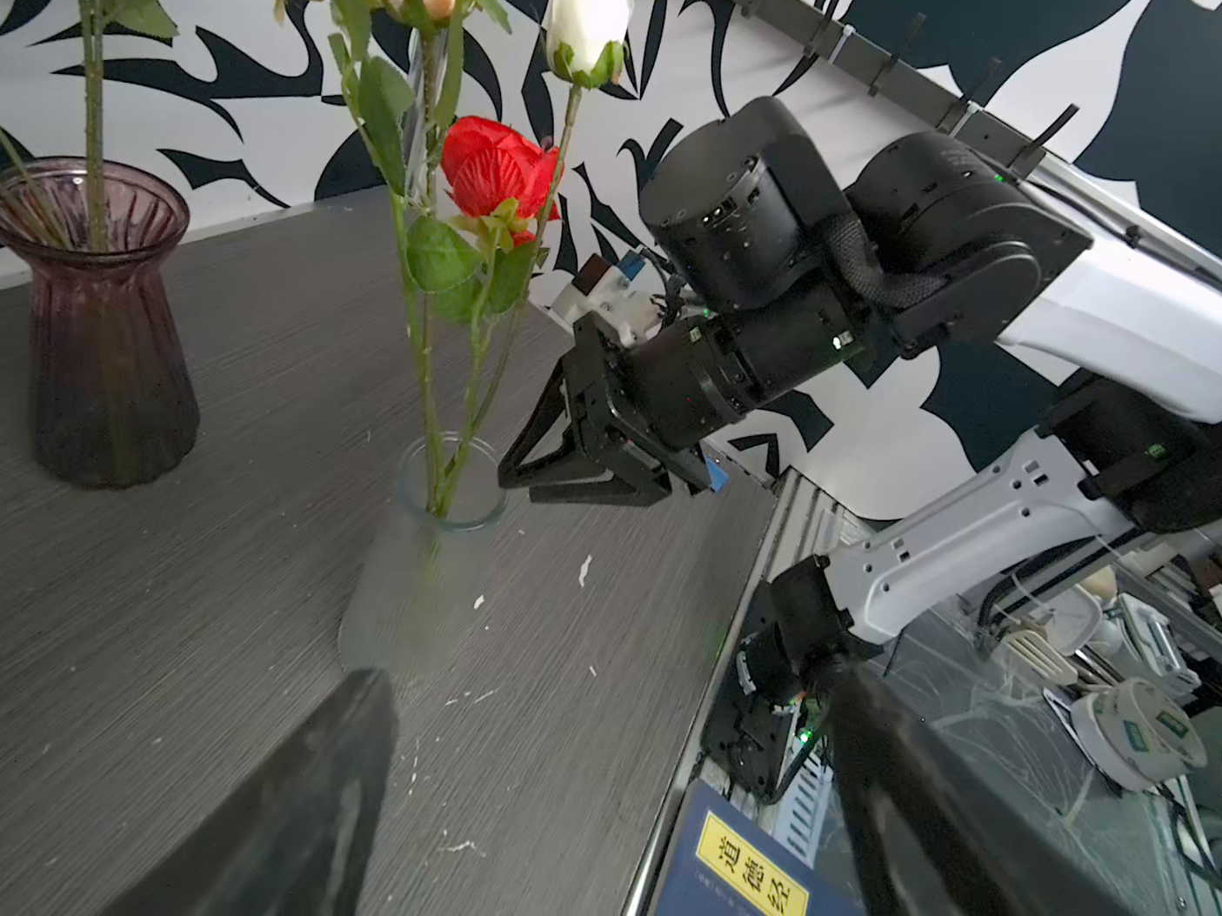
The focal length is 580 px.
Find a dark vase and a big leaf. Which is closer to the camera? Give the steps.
Dark vase: at (117, 417), depth ≈ 41.6 cm
Big leaf: at (442, 257), depth ≈ 29.1 cm
Comparison: 29.1 < 41.6
Closer: big leaf
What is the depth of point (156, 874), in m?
0.058
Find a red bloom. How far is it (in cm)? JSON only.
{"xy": [494, 163], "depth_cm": 34.6}
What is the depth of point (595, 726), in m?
0.484
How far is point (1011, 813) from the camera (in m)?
0.065
